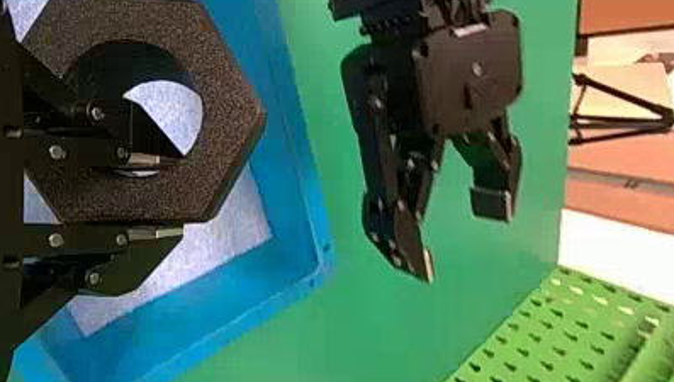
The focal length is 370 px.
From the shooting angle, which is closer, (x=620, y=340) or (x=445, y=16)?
(x=445, y=16)

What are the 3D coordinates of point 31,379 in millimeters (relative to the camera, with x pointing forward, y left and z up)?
(230, 198, -122)

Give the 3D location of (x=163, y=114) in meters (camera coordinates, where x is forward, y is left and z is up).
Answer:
(0.312, 0.149, 0.066)

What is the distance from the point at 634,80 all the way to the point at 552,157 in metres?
1.615

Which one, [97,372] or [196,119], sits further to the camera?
[196,119]

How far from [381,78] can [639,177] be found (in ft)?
6.096

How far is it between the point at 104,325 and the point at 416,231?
0.954ft

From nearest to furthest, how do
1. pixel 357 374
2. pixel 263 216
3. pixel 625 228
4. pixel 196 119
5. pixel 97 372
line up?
pixel 97 372 < pixel 196 119 < pixel 263 216 < pixel 357 374 < pixel 625 228

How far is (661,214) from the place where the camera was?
120.7 centimetres

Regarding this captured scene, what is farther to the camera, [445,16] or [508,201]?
[508,201]

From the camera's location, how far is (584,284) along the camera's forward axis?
0.915 m

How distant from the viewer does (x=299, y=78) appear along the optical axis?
0.400 meters

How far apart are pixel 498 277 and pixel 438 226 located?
27.9cm

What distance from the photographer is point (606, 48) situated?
231.0 cm

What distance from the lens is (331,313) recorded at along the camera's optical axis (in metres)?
0.510

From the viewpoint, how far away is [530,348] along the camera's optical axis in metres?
0.778

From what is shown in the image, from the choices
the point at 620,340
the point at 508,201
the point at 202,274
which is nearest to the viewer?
the point at 508,201

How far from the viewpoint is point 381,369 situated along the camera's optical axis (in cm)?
60.7

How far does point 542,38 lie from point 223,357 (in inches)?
30.10

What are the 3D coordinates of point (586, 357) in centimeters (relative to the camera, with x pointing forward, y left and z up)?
(73.8, -50.6, -33.8)

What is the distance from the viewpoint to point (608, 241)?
1183mm

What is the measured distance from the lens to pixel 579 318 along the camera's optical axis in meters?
0.825

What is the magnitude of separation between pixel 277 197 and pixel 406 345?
1.415 ft
